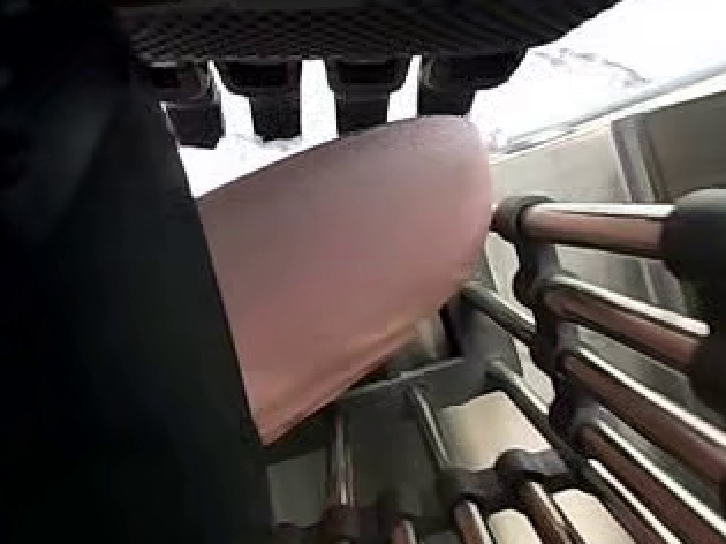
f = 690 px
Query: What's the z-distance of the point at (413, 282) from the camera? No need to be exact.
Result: 11 cm
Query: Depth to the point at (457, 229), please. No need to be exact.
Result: 11 cm
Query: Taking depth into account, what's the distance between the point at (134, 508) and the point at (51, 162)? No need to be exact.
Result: 3 cm
